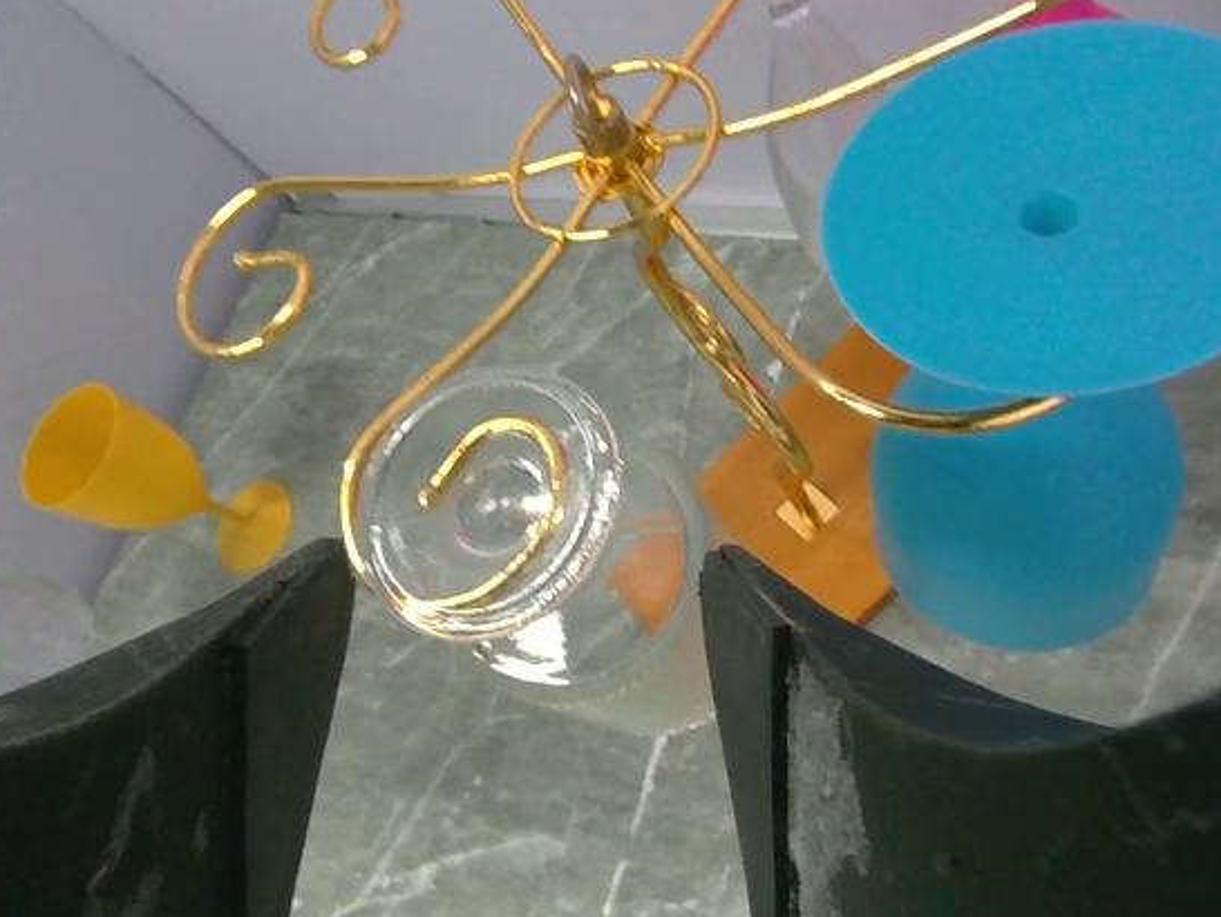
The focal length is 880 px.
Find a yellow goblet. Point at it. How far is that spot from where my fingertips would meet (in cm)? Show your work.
Where the fingertips would meet: pixel (541, 551), depth: about 14.9 cm
Yellow goblet: pixel (103, 464), depth: about 52.3 cm
Ahead = object depth - fingertip depth = 52.3 - 14.9 = 37.4 cm
Right of the fingertips: about -27.0 cm
Down from the fingertips: about -1.0 cm
Total distance = sqrt(ahead^2 + right^2 + down^2) = sqrt(37.4^2 + (-27.0)^2 + (-1.0)^2) = 46.1 cm
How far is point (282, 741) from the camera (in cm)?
10.9
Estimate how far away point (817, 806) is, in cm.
9.1
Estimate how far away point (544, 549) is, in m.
0.16
